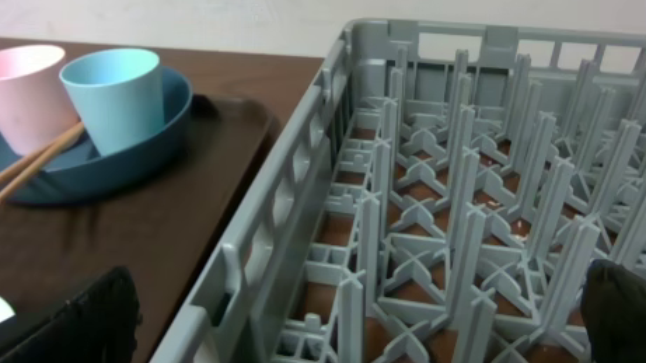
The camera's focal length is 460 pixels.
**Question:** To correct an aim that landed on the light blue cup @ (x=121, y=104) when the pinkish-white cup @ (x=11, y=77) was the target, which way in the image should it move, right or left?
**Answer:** left

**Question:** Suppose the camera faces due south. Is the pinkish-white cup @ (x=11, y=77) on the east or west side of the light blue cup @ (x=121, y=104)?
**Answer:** east

